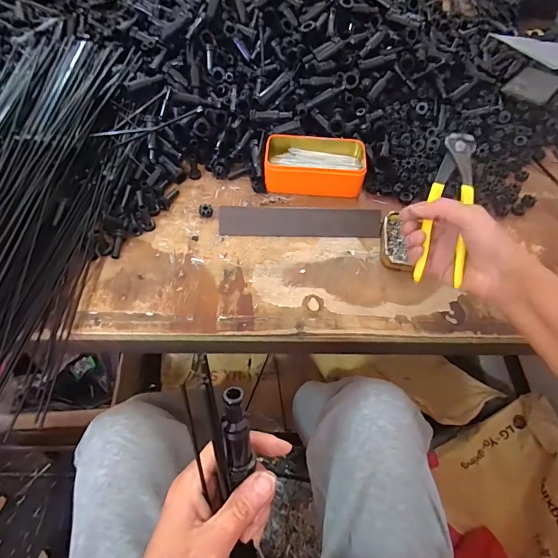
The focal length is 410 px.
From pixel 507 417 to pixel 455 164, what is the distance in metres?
0.706

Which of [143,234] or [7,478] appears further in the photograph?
[7,478]

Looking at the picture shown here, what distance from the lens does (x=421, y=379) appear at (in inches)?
38.50

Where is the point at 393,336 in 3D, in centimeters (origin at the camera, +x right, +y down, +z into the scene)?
(13.3, 6.6, 47.0)

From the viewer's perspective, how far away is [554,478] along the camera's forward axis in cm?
81.4

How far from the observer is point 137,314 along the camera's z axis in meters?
0.473

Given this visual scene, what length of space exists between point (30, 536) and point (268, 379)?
671 mm

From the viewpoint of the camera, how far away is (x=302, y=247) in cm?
53.7

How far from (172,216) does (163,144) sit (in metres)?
0.115

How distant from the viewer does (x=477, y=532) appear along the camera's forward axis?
0.921m

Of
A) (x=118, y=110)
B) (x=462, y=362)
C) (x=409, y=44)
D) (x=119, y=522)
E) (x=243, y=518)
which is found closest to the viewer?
(x=243, y=518)

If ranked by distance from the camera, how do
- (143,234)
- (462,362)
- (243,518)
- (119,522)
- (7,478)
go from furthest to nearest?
1. (462,362)
2. (7,478)
3. (143,234)
4. (119,522)
5. (243,518)

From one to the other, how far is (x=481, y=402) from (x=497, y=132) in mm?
617

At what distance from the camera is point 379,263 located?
526 millimetres

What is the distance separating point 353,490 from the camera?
1.422ft

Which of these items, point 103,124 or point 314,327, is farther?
point 103,124

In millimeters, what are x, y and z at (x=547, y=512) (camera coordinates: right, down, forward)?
(543, 471, 819)

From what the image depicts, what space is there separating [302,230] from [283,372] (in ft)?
2.338

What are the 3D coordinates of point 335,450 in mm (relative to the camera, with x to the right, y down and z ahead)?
(67, 202, 477)

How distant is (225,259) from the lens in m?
0.520

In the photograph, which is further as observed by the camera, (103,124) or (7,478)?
(7,478)

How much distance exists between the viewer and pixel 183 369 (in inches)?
45.17

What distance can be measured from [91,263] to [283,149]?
0.318 metres
